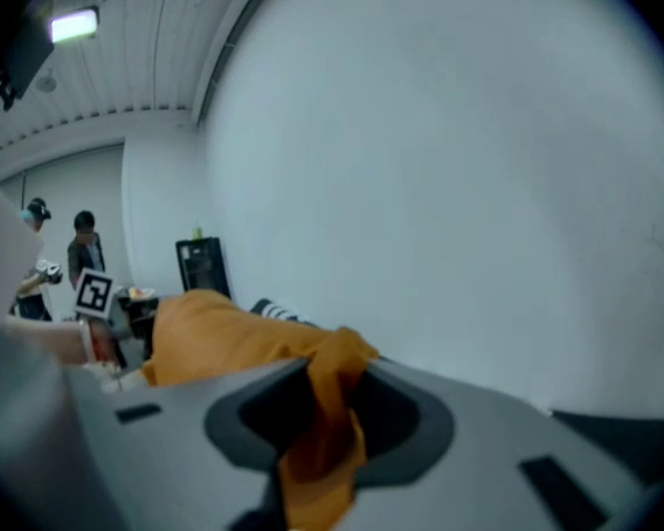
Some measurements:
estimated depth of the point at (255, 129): 67.0 cm
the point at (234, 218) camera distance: 105.3 cm
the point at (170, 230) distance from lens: 170.0 cm
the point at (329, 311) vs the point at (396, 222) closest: the point at (396, 222)
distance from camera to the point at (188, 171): 175.9 cm
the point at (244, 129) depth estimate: 76.0 cm
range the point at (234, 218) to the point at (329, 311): 95.0 cm
